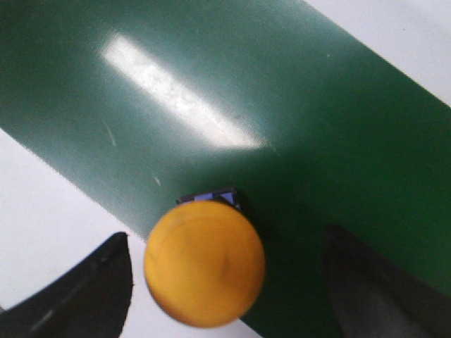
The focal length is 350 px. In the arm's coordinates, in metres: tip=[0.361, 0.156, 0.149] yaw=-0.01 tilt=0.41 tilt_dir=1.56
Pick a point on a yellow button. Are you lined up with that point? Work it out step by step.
Yellow button: pixel (204, 258)
Where the gripper would land: (232, 256)
Offset right in the image ≈ -0.007 m
Offset up in the image ≈ 0.005 m
Image right, in the arm's axes = (cos(yaw), sin(yaw)) = (cos(-0.01), sin(-0.01)) = (1.000, -0.010)
Image up, in the arm's axes = (-sin(yaw), cos(yaw)) = (0.010, 1.000)
Move = offset right × image right + offset up × image up = -0.007 × (1.000, -0.010) + 0.005 × (0.010, 1.000) = (-0.007, 0.005) m
New position = tip + move = (0.361, 0.156) + (-0.007, 0.005) = (0.354, 0.161) m
Distance to move = √((-0.007)² + 0.005²) = 0.009 m
Lined up (within 0.02 m)? 0.009 < 0.02, so yes
